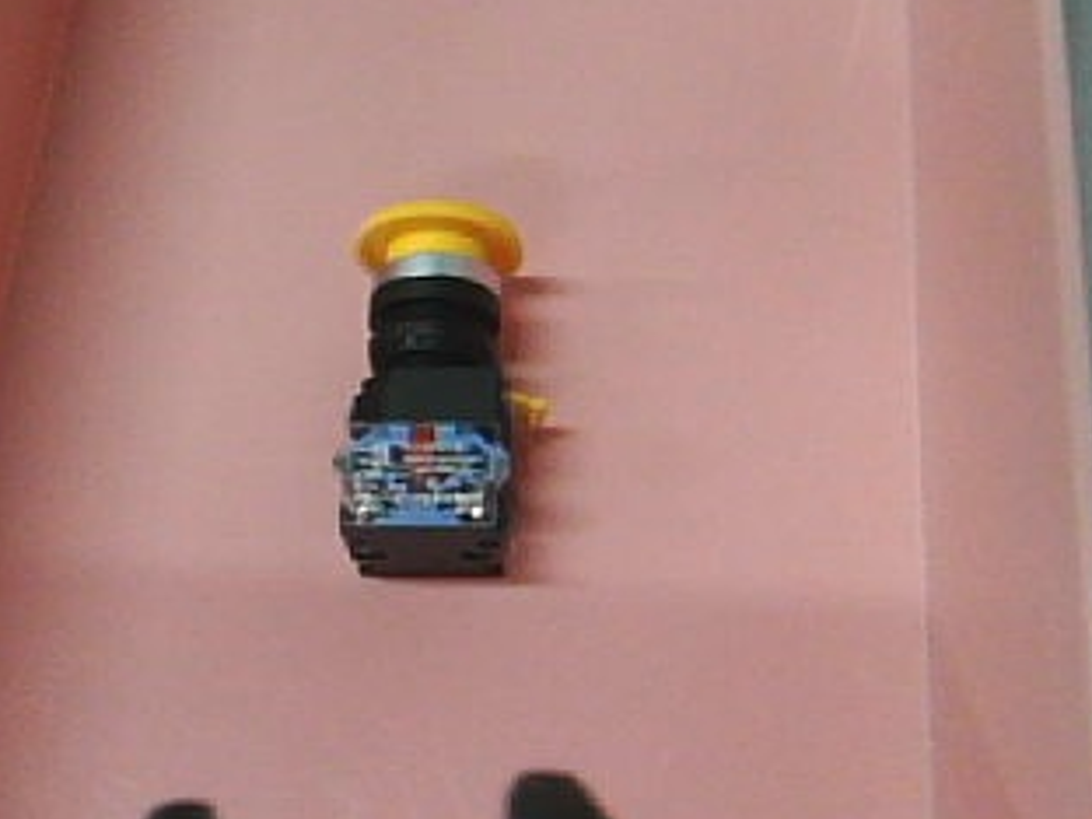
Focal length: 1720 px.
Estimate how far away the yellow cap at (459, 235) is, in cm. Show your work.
True size ~ 3.5 cm
Endpoints: (363, 231), (520, 239)
Size in pixels = sqrt((520 - 363)**2 + (239 - 231)**2) = 157 px
Distance from the camera = focal length * true size / size in pixels = 1720 * 3.5 / 157 = 38.3 cm
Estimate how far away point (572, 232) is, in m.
0.411
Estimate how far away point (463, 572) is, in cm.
36.9
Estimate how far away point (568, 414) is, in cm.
38.9
